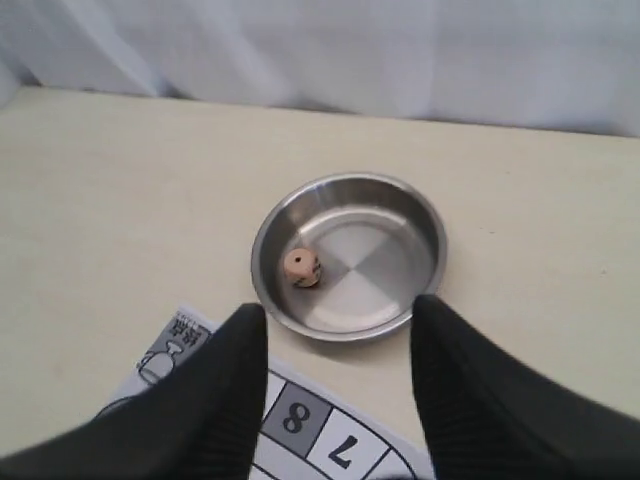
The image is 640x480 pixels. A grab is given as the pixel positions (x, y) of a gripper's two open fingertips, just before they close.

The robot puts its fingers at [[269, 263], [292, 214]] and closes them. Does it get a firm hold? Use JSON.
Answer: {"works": false, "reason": "too_narrow"}

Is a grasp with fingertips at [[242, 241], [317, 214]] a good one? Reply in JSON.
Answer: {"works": false, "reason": "slips"}

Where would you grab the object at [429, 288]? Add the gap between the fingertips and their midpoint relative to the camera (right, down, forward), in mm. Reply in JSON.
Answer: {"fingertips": [[250, 294], [333, 268]], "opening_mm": 83, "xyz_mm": [-26, 58, 471]}

